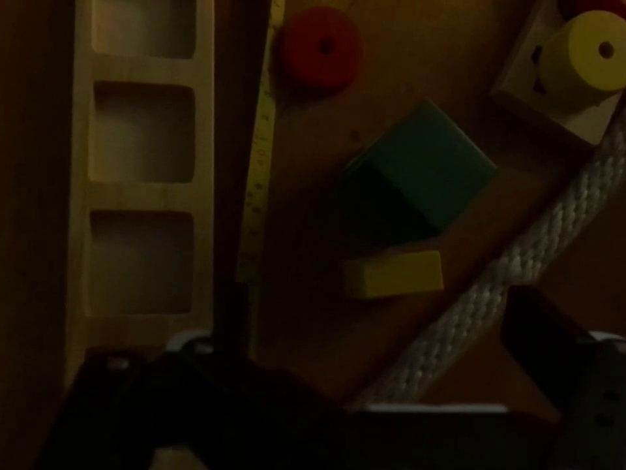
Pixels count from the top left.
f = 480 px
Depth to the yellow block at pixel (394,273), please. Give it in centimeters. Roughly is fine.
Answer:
About 18 cm from the camera.
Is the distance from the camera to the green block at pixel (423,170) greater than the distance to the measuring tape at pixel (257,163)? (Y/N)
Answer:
N
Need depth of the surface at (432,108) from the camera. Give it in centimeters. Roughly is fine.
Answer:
16 cm, roughly.
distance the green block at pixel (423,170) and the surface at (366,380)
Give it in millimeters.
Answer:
Roughly 98 mm.
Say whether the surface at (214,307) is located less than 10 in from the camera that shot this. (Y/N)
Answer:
Y
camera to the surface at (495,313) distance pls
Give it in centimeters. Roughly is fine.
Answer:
Roughly 21 cm from the viewpoint.
